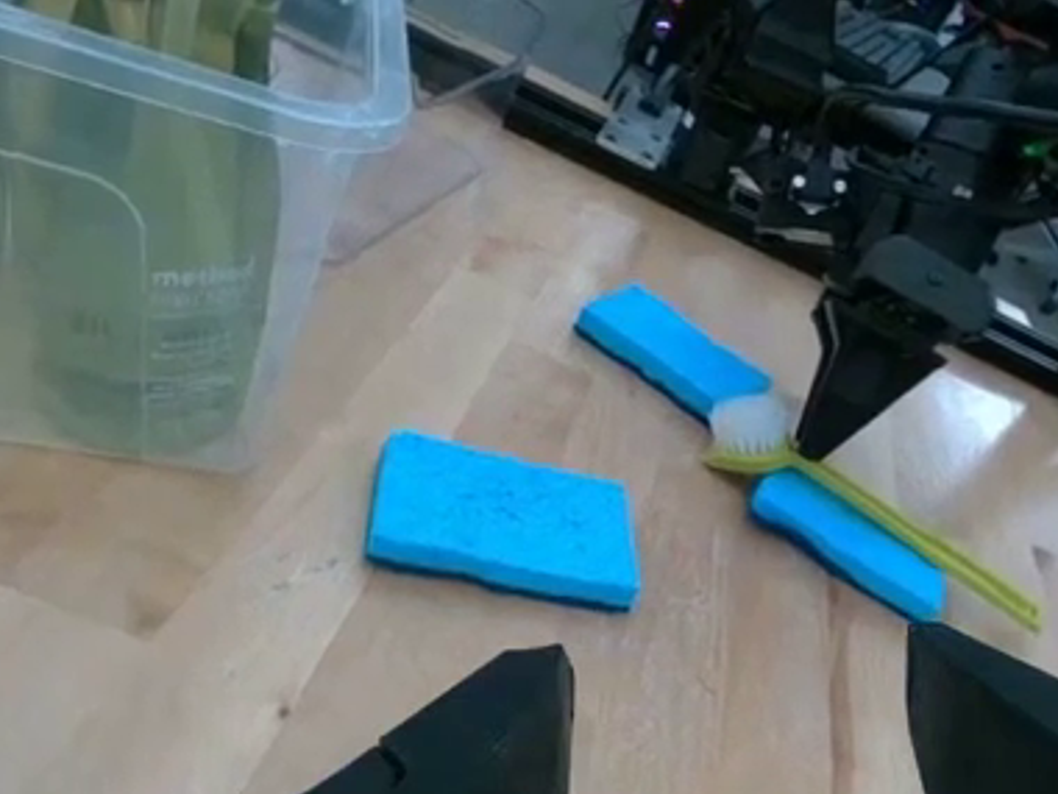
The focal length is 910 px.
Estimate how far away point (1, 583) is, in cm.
26.6
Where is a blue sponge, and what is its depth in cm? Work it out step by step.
Position in the image: (483, 516)
Opposite edges: (373, 492), (632, 547)
Apparent size = sqrt((632 - 373)^2 + (547 - 492)^2) = 265 px
True size ≈ 10.3 cm
Depth = focal length * true size / apparent size = 910 * 10.3 / 265 = 35.4 cm
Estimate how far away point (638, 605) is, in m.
0.370
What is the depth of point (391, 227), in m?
0.514
